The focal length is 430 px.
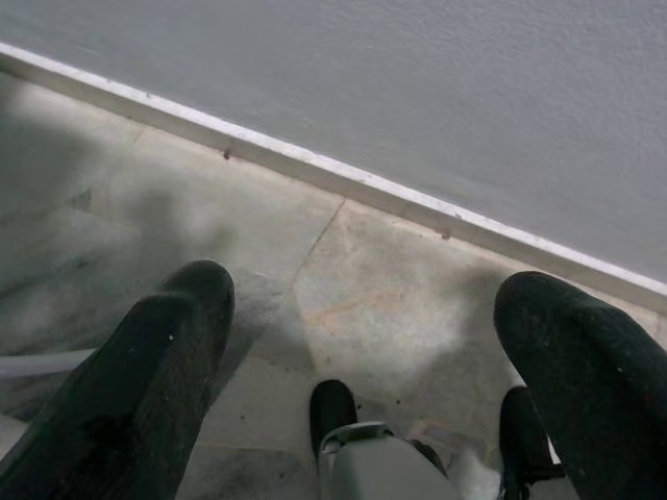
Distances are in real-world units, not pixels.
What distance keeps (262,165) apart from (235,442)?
440 millimetres

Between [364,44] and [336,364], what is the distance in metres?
0.465

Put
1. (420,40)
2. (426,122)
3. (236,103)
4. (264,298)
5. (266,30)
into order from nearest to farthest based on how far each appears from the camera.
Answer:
(420,40)
(266,30)
(426,122)
(236,103)
(264,298)

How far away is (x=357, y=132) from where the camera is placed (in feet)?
1.704

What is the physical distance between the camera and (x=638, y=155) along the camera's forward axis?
375mm

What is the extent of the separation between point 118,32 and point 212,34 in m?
0.143

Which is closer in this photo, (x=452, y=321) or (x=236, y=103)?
(x=236, y=103)

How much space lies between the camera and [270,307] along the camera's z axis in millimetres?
675

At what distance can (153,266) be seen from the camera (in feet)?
2.247

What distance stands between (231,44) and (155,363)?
0.445m

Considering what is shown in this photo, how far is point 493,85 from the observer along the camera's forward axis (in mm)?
360

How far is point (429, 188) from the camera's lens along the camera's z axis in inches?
23.50

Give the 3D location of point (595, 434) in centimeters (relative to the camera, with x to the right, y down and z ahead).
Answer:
(4.2, 3.0, 6.9)

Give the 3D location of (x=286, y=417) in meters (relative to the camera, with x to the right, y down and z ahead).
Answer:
(-0.078, 0.257, 0.642)

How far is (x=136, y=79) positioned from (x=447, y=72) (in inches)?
18.22

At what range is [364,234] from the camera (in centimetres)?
70.3

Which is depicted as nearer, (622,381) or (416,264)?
(622,381)

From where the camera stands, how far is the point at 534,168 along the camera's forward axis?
1.489 ft

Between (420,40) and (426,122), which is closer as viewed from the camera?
(420,40)

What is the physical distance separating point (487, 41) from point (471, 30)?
15 millimetres

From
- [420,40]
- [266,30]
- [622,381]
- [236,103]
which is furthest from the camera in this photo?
[236,103]

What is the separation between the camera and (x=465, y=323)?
682 millimetres

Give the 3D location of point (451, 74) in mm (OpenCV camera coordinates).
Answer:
(99, -152, 365)
